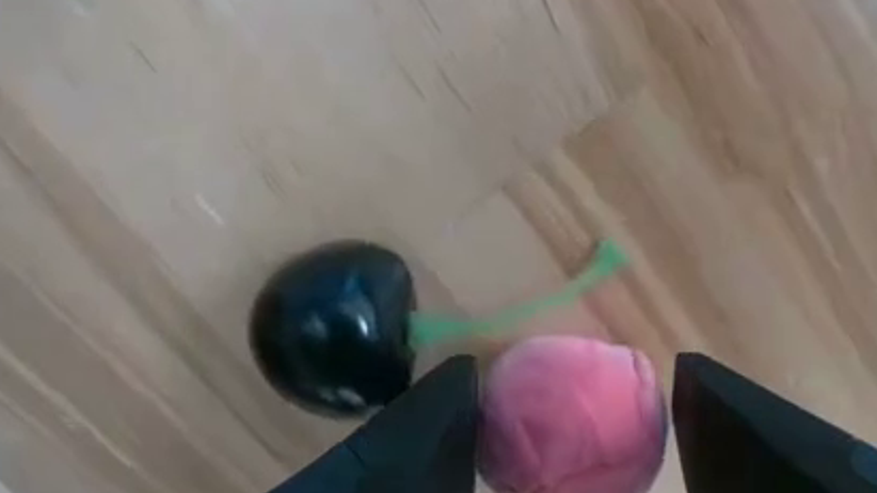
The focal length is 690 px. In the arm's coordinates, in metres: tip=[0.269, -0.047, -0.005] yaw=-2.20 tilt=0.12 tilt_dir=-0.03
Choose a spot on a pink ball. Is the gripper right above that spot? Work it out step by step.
Pink ball: at (575, 404)
Spot straight below the gripper: (579, 382)
Offset right in the image ≈ -0.002 m
Offset up in the image ≈ 0.002 m
Image right, in the arm's axes = (cos(yaw), sin(yaw)) = (cos(-2.20), sin(-2.20)) = (-0.589, -0.808)
Image up, in the arm's axes = (-sin(yaw), cos(yaw)) = (0.808, -0.589)
Move = offset right × image right + offset up × image up = -0.002 × (-0.589, -0.808) + 0.002 × (0.808, -0.589) = (0.003, 0.000) m
New position = tip + move = (0.269, -0.047) + (0.003, 0.000) = (0.272, -0.047) m
Distance to move = √(0.003² + 0.000²) = 0.003 m
Lined up (within 0.02 m)? 0.003 < 0.02, so yes
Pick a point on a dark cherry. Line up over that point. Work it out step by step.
Dark cherry: at (338, 301)
Spot straight below the gripper: (579, 382)
Offset right in the image ≈ -0.035 m
Offset up in the image ≈ 0.015 m
Image right, in the arm's axes = (cos(yaw), sin(yaw)) = (cos(-2.20), sin(-2.20)) = (-0.589, -0.808)
Image up, in the arm's axes = (-sin(yaw), cos(yaw)) = (0.808, -0.589)
Move = offset right × image right + offset up × image up = -0.035 × (-0.589, -0.808) + 0.015 × (0.808, -0.589) = (0.033, 0.019) m
New position = tip + move = (0.269, -0.047) + (0.033, 0.019) = (0.302, -0.028) m
Distance to move = √(0.033² + 0.019²) = 0.038 m
Lined up before the move (within 0.02 m)? 0.038 ≥ 0.02, so no
